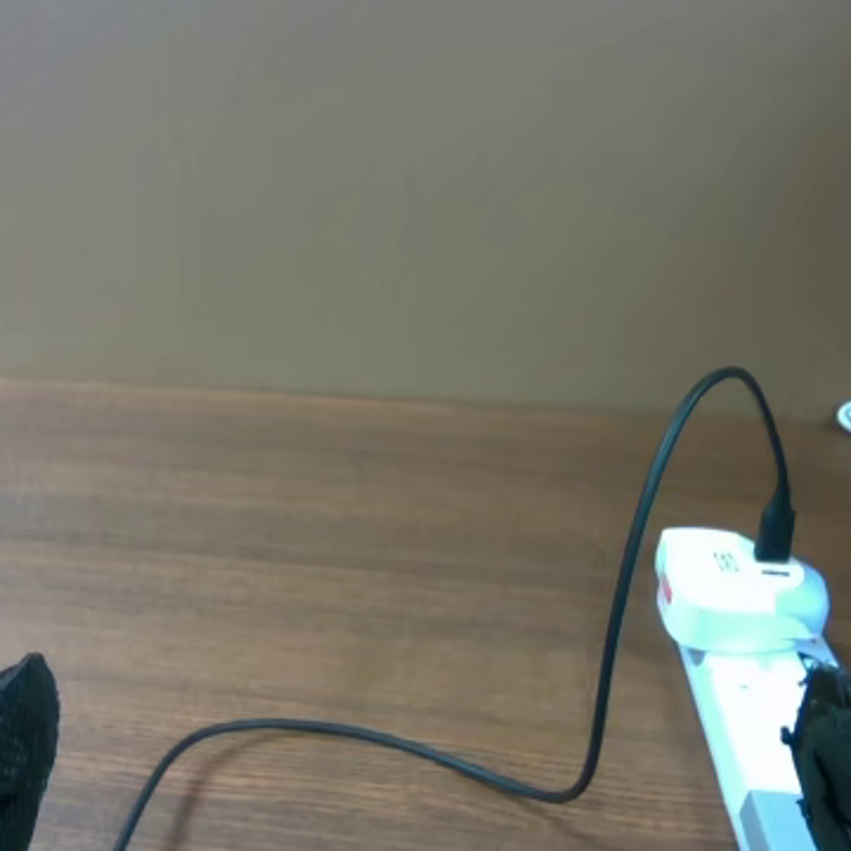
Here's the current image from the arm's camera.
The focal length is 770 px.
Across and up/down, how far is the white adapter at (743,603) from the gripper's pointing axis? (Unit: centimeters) 13.6 to the right / 13.8 down
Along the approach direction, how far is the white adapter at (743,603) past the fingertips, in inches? 7.8
